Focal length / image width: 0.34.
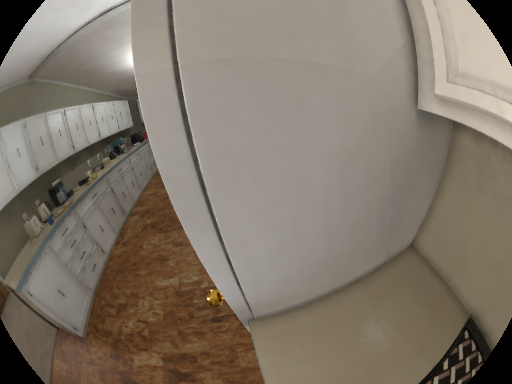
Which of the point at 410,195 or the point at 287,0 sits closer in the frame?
the point at 287,0

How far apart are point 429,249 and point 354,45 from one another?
0.663m

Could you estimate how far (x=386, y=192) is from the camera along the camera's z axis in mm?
234

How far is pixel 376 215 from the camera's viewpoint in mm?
258

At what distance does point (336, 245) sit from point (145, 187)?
4042mm

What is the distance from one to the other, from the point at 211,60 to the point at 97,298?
2.427m

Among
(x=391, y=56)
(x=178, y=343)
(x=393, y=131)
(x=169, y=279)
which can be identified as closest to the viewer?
(x=391, y=56)

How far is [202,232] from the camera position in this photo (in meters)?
0.186

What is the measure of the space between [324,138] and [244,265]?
7.64 inches

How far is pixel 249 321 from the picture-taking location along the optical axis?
0.358m

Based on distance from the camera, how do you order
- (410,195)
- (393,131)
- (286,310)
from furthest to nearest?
(286,310) > (410,195) > (393,131)

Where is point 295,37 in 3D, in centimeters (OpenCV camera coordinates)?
(3.5, -13.5, 10.5)

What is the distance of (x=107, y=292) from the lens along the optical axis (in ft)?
3.889

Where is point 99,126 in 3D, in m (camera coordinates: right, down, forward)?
(-2.908, -1.217, 2.082)

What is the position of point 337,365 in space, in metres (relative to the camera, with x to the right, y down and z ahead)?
(0.186, 0.396, 0.214)

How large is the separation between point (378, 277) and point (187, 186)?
0.567m

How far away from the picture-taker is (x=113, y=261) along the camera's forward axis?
5.215ft

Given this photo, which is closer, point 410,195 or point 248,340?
point 410,195

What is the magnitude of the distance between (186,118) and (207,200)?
8.7 cm

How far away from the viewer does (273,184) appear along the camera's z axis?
174mm

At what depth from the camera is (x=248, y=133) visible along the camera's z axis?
0.142 metres

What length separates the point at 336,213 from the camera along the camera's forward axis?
22.1 cm
